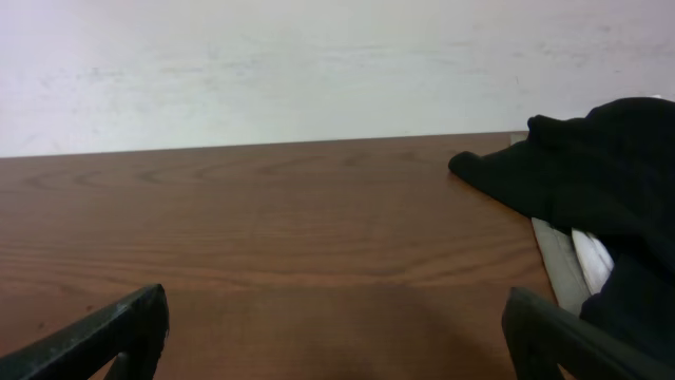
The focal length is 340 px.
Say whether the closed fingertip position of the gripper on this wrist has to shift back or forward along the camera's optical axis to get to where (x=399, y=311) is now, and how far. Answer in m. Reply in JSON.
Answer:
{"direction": "forward", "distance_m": 0.198}

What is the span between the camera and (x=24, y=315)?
316 millimetres

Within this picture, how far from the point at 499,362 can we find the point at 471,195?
22.7 centimetres

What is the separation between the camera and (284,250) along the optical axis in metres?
0.370

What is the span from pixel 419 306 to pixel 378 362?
0.210ft

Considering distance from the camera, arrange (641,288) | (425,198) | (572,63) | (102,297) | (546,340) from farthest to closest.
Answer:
(572,63)
(425,198)
(102,297)
(641,288)
(546,340)

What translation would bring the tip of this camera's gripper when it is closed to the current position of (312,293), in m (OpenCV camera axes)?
(-0.020, 0.062, 0.221)

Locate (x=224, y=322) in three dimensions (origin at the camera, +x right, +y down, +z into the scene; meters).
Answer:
(-0.095, 0.116, 0.295)

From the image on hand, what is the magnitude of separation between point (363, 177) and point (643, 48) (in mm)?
474

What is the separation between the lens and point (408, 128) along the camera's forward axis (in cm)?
60.0

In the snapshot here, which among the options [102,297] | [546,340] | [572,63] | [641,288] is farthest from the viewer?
[572,63]

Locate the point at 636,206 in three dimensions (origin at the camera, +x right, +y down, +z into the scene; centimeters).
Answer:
(30.1, 1.8, 33.8)

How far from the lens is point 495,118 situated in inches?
23.00

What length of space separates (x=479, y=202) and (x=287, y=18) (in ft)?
1.266

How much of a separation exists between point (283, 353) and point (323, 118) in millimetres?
416

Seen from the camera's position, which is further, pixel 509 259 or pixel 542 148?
pixel 542 148

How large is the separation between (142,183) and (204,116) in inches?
6.22

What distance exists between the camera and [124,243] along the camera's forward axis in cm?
39.8

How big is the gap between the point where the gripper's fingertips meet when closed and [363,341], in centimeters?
19.7

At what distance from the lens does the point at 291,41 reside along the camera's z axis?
1.761 ft

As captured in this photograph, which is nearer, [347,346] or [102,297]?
[347,346]

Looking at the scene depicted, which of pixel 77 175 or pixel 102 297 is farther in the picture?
pixel 77 175

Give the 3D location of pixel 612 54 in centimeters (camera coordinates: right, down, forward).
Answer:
(43.0, -20.7, 52.4)

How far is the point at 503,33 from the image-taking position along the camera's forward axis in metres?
0.517

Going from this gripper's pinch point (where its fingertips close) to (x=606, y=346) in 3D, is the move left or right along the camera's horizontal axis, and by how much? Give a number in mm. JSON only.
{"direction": "right", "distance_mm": 51}

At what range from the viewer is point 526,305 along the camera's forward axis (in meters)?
0.085

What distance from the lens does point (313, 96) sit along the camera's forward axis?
58.0cm
